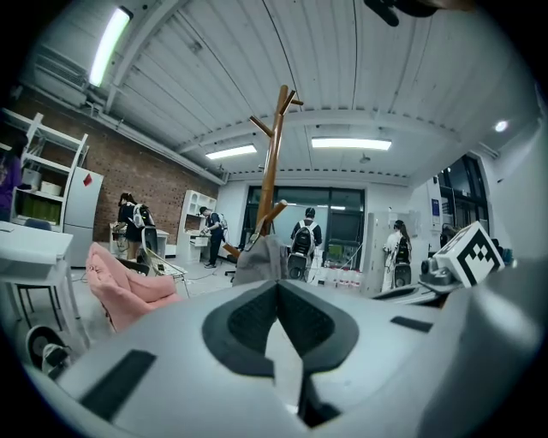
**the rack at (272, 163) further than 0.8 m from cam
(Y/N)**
N

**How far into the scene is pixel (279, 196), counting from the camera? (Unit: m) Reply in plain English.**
In camera coordinates, pixel (279, 196) has a depth of 3.82 m.

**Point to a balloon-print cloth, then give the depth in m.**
I don't see the balloon-print cloth anywhere in the frame.

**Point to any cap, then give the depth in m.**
(259, 257), 0.25 m

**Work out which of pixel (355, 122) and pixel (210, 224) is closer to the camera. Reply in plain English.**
Comparing how far pixel (355, 122) and pixel (210, 224) are from the camera, the nearer is pixel (355, 122).

